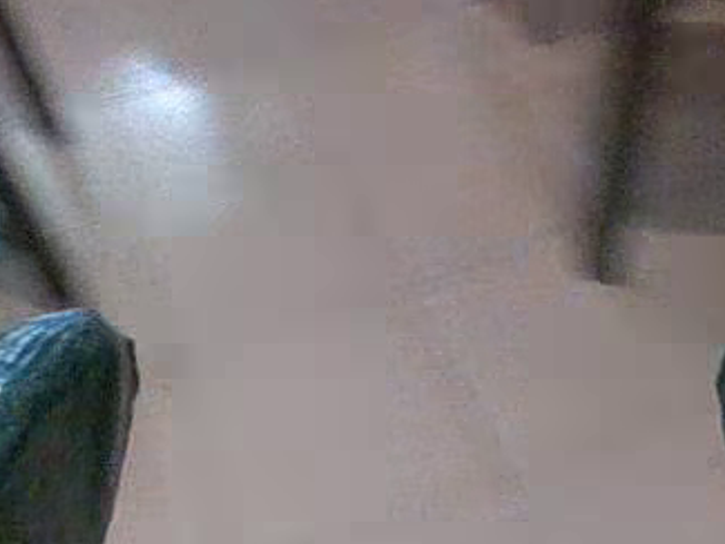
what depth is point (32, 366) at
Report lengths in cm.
8.1
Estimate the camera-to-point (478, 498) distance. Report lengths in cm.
85.1
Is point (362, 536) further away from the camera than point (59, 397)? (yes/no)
yes
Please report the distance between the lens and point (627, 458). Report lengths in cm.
85.9
